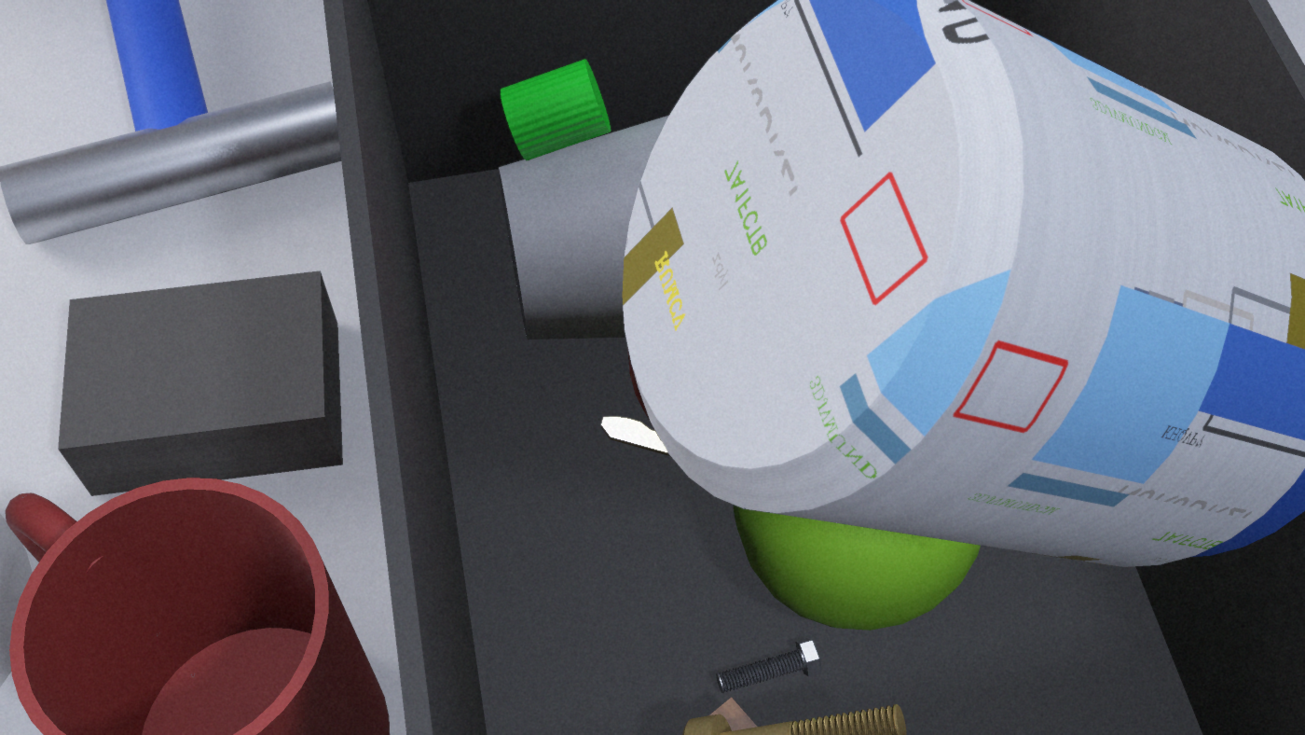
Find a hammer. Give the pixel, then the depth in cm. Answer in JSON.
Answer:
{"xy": [168, 138], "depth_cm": 48.9}

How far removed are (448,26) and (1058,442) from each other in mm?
285

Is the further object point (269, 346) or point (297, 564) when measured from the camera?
point (269, 346)

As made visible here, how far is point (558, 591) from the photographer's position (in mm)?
429

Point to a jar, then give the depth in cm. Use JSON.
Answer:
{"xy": [968, 291], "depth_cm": 20.0}

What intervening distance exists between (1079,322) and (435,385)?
0.277 meters

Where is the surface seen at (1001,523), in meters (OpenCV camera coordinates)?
(0.056, 0.025, 0.238)

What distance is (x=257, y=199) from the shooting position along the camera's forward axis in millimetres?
509

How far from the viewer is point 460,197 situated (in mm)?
505

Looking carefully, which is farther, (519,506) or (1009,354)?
(519,506)

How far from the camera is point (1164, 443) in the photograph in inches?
9.17

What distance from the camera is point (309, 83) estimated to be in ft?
1.760

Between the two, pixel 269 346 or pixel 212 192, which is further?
pixel 212 192

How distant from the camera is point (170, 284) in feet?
1.608

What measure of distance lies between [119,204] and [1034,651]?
319mm

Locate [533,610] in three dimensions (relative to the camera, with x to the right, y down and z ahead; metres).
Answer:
(-0.034, 0.070, 0.426)

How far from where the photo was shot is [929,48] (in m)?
0.210

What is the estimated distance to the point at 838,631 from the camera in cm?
42.3

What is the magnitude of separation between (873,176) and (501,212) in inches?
11.82
